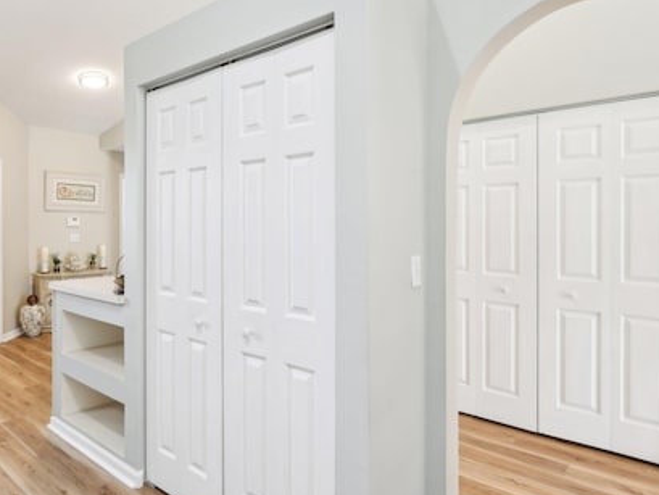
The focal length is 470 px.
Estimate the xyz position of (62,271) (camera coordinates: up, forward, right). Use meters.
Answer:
(-0.29, 5.48, -3.29)

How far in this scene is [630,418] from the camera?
2.81 metres

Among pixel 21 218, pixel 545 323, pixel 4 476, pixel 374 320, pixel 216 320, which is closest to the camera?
pixel 374 320

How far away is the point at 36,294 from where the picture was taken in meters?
5.30

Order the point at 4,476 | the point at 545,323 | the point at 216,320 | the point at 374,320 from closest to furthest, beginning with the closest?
1. the point at 374,320
2. the point at 216,320
3. the point at 4,476
4. the point at 545,323

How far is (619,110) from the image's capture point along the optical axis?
277cm

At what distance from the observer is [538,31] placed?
2770 mm

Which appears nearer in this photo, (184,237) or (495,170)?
(184,237)

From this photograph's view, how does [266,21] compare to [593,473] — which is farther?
[593,473]

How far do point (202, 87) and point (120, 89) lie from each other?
344 centimetres

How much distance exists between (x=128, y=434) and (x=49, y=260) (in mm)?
3953

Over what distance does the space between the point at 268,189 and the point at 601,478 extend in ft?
7.60

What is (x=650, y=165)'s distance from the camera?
2.70m

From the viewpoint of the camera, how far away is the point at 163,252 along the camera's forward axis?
85.6 inches

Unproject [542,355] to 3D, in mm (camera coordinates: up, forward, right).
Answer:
(-658, 3063, 1283)

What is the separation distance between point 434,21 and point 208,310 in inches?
57.2

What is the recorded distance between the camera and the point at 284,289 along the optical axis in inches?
68.1

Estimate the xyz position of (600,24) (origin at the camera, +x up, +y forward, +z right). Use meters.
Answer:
(1.17, 2.62, 1.40)

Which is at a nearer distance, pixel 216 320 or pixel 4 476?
pixel 216 320

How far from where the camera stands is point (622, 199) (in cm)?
278

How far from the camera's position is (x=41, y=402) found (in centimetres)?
331

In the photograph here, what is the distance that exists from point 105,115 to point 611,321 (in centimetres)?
536

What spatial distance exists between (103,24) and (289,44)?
2792mm
